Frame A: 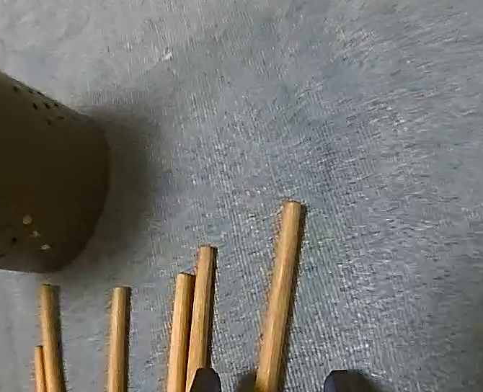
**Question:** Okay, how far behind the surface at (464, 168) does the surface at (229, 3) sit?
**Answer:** approx. 5.2 cm

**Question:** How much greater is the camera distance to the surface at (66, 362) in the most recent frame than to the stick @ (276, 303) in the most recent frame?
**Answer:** approx. 3.2 cm

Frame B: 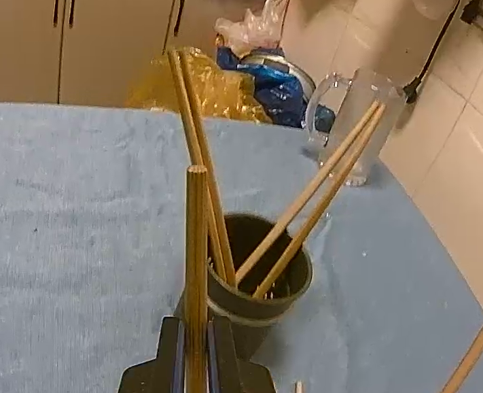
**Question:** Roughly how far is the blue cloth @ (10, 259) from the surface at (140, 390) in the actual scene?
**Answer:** approx. 29.8 cm

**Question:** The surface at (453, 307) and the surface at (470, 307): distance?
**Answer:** approx. 3.6 cm

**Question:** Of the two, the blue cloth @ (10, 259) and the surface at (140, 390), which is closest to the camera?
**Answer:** the surface at (140, 390)

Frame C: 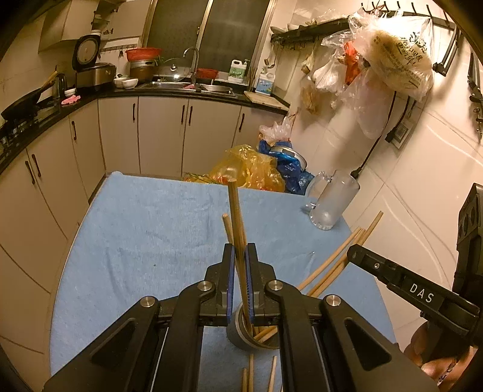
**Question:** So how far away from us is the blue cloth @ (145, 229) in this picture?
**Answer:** approx. 33.2 cm

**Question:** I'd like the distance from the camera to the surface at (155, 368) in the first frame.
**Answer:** approx. 13.8 cm

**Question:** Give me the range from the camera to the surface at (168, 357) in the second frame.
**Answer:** approx. 9.6 cm

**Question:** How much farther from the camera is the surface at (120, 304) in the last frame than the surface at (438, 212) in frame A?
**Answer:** 10.0 cm

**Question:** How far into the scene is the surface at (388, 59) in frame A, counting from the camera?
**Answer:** approx. 13.1 cm

